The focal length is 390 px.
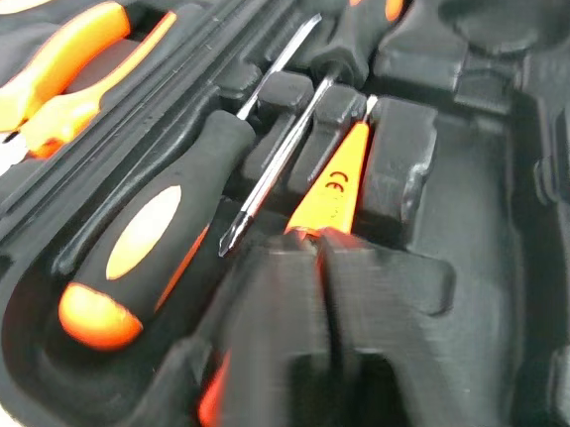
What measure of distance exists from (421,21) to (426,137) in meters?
0.077

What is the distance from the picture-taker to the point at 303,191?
0.116m

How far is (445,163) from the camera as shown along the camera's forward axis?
13.8 cm

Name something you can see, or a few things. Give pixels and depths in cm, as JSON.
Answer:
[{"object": "slim orange tester screwdriver", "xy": [333, 189], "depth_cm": 10.9}, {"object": "fat rubbery handle", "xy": [146, 244], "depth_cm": 9.7}]

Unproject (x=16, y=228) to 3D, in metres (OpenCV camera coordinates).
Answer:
(-0.069, 0.004, 0.097)

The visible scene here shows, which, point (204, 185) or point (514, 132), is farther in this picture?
point (514, 132)

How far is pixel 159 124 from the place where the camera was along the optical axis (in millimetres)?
120

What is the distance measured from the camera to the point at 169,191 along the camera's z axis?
10.8 cm

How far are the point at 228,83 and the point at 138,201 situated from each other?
5.8cm

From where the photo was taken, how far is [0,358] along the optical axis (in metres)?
0.078

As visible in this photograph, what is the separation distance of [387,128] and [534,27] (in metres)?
0.110

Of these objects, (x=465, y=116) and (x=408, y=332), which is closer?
(x=408, y=332)

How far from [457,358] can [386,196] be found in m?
0.047

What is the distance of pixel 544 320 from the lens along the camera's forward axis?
3.80 inches

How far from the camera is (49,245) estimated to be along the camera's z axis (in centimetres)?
9.3

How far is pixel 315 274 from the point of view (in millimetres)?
70

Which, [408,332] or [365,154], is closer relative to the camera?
[408,332]

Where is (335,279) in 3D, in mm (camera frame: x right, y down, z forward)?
(9, 12, 68)
